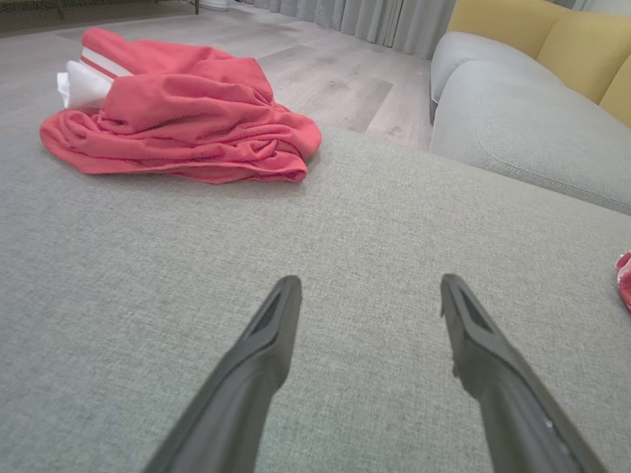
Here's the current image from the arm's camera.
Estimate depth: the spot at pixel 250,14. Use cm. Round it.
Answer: It's about 310 cm away.
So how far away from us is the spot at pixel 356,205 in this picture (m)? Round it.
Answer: The depth is 0.26 m.
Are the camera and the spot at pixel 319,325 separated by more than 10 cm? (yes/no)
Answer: Yes
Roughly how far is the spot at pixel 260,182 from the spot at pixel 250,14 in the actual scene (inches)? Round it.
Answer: Estimated: 133 in.
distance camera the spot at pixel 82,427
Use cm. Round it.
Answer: I'd estimate 14 cm.
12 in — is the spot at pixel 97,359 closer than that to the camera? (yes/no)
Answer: Yes
